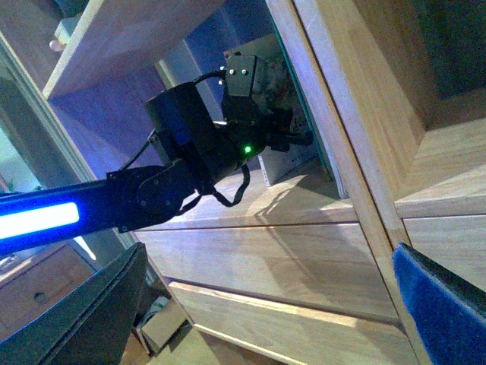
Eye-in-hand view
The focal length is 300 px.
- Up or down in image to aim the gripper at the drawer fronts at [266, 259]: Down
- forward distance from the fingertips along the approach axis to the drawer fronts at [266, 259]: 249 millimetres
